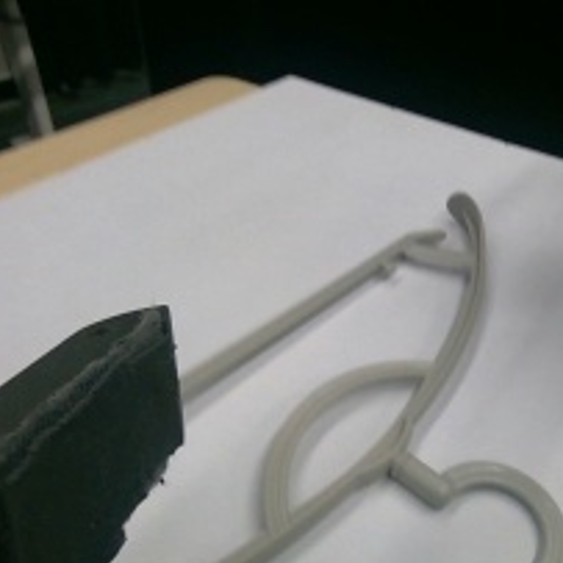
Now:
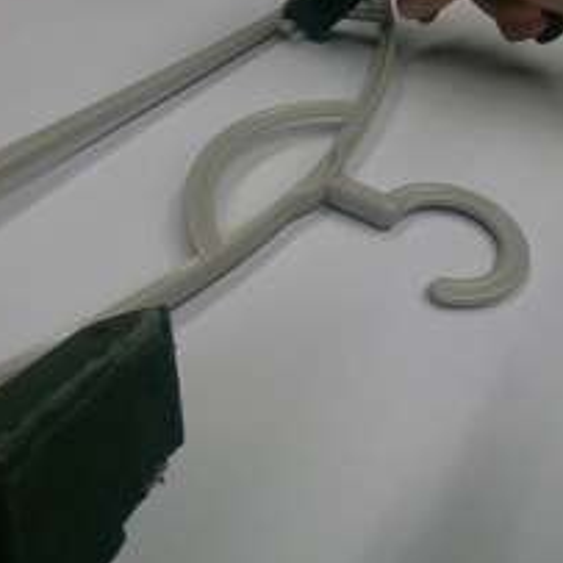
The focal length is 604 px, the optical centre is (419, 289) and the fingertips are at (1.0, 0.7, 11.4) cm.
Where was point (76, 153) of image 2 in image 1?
[192, 398]
